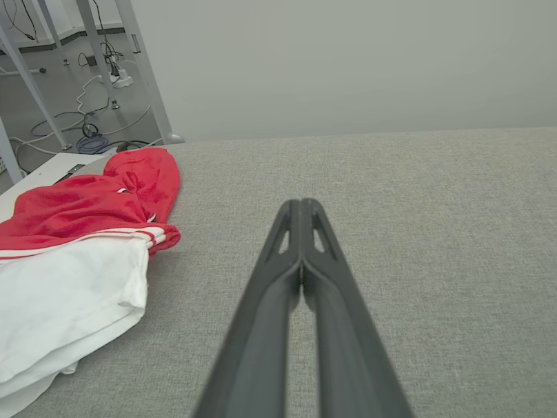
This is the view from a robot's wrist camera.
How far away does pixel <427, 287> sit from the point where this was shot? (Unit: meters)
0.248 meters.

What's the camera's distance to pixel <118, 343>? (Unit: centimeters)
24.6 centimeters.

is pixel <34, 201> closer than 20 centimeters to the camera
No.

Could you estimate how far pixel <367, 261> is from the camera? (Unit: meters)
0.271 meters.

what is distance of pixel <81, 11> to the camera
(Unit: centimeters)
122.9 centimeters.

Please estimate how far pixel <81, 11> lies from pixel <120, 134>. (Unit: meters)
0.484 meters.

